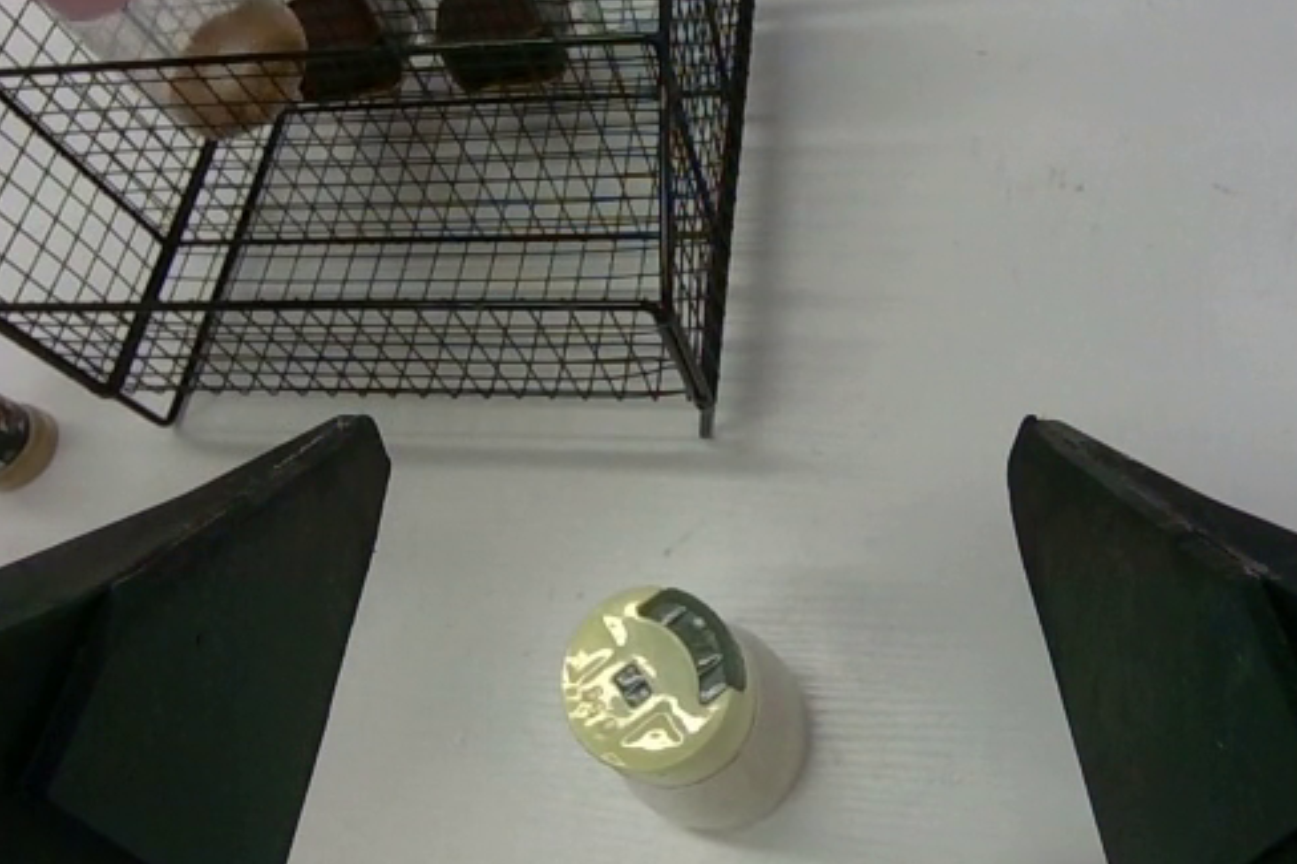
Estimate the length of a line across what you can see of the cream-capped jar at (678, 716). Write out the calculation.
Physical span ≈ 4.7 cm
Opposite edges: (627, 776), (749, 636)
Apparent span = √((749 - 627)² + (776 - 636)²) = 186 px
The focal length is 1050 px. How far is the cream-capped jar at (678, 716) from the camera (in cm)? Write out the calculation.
Depth = focal length · physical span / apparent span = 1050 · 4.7 / 186 = 26.5 cm
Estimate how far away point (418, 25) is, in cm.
48.3
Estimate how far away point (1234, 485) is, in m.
0.365
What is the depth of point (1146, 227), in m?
0.421
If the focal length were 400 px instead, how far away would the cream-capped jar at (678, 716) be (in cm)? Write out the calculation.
Depth = focal length · physical span / apparent span = 400 · 4.7 / 186 = 10.1 cm
